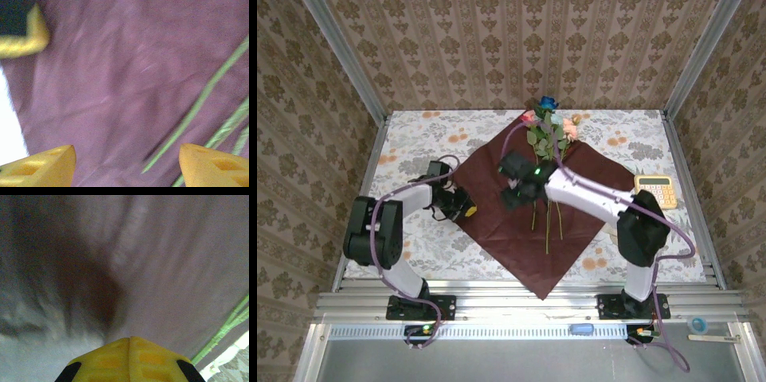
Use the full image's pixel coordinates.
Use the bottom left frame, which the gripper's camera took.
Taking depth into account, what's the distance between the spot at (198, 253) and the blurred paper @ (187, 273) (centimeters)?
Around 1.6 centimeters.
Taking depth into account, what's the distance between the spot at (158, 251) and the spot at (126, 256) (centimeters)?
Around 2.1 centimeters.
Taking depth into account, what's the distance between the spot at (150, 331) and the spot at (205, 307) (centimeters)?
Around 8.1 centimeters.
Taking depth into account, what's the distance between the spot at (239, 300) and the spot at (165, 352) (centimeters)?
Around 23.5 centimeters.
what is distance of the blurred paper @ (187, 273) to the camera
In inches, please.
About 4.4 inches.
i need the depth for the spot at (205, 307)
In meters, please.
About 0.173 meters from the camera.
